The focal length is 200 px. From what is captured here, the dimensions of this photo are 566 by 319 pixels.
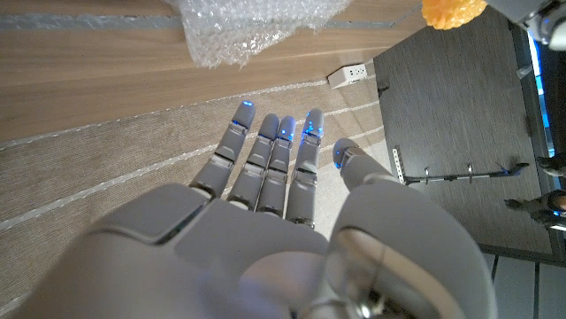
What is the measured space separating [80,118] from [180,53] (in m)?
0.218

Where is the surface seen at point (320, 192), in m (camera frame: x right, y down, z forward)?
(0.119, 0.084, 0.685)

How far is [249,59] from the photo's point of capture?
354 mm

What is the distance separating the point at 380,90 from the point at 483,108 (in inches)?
30.35

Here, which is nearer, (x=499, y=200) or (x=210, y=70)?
(x=210, y=70)

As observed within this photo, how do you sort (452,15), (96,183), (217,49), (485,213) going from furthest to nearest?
(485,213)
(96,183)
(452,15)
(217,49)

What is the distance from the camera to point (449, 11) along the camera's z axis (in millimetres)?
303

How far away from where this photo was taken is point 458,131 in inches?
61.64

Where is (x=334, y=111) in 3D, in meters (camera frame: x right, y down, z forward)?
(0.184, -0.195, 0.751)

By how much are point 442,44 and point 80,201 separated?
7.017 feet

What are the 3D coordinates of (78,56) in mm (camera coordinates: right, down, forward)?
(-210, -102, 198)

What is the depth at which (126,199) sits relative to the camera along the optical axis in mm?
394

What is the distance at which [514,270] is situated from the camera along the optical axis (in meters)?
1.406

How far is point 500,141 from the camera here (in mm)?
1399

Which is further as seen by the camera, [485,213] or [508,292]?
[485,213]

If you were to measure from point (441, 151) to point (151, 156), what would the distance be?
6.772 feet

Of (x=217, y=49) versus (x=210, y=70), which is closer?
(x=217, y=49)

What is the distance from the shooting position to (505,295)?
1.298m

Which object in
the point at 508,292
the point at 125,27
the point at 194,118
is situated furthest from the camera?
the point at 508,292

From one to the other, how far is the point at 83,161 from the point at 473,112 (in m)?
2.119

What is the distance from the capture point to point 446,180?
1.724 meters

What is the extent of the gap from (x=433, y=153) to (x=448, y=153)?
0.347 ft

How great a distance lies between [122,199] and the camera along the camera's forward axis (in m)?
0.390
